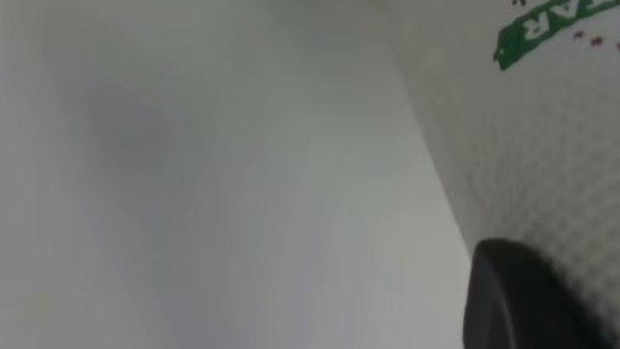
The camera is 0.252 metres above the table.
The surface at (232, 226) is 0.000 metres above the table.
